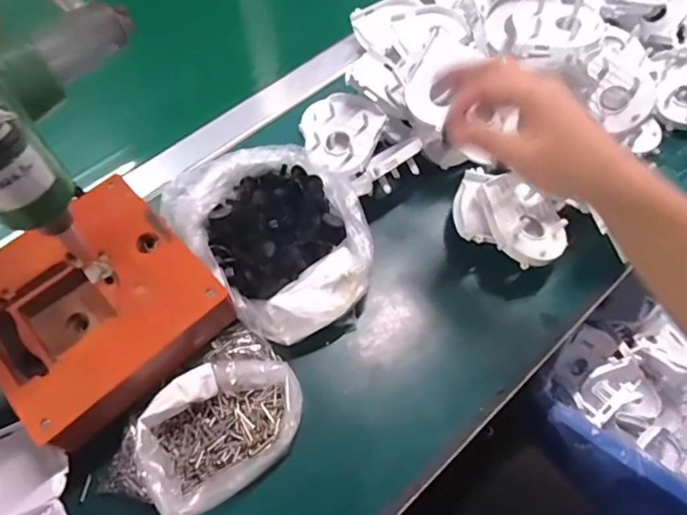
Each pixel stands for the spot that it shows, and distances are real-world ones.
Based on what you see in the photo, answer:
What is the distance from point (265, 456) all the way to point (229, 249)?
0.17 meters

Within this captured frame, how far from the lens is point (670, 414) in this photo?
660 mm

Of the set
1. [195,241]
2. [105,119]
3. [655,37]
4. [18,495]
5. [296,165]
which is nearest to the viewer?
[18,495]

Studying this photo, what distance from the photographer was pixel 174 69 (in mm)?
1069

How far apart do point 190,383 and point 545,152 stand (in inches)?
11.40

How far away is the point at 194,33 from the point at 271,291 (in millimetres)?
865

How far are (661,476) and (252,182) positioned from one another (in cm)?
49.8

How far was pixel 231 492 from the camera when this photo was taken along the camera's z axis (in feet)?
1.09

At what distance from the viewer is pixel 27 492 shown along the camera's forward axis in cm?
32.3

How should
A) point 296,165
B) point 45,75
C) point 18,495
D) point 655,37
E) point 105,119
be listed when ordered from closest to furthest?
point 45,75, point 18,495, point 296,165, point 655,37, point 105,119

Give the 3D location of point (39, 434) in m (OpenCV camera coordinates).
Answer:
(-0.191, 0.111, 0.301)

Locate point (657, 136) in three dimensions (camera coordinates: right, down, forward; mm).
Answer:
(304, -117, 486)

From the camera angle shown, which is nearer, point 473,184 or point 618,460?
point 473,184

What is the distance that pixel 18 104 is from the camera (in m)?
0.23

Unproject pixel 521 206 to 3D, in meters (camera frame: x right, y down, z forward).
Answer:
(0.152, -0.044, 0.427)

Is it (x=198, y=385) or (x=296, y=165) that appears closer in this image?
(x=198, y=385)

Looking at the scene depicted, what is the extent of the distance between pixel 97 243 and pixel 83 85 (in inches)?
31.80

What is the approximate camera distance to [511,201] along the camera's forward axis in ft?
1.40

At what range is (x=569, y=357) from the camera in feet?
2.00

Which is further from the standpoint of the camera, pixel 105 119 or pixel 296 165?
pixel 105 119

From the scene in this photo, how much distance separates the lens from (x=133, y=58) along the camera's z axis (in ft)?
3.37

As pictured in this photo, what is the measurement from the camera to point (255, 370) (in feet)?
1.20

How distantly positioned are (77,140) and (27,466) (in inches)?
35.56
